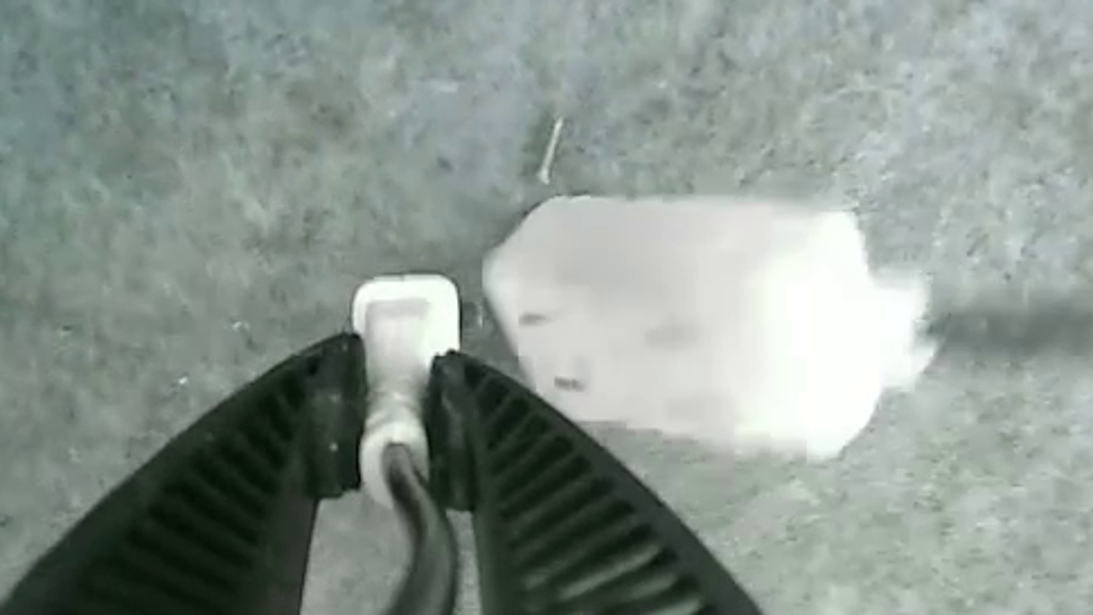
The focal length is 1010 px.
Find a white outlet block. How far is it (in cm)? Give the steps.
Pixel: (692, 321)
Opposite edges: (486, 301), (931, 340)
Apparent size = sqrt((931 - 486)^2 + (340 - 301)^2) = 447 px
Physical size: about 7.9 cm
Depth = focal length * physical size / apparent size = 1010 * 7.9 / 447 = 17.9 cm
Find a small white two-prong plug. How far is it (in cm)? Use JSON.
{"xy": [400, 321], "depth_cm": 15.5}
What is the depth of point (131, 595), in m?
0.087
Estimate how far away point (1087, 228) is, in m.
0.173
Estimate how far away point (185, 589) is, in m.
0.089
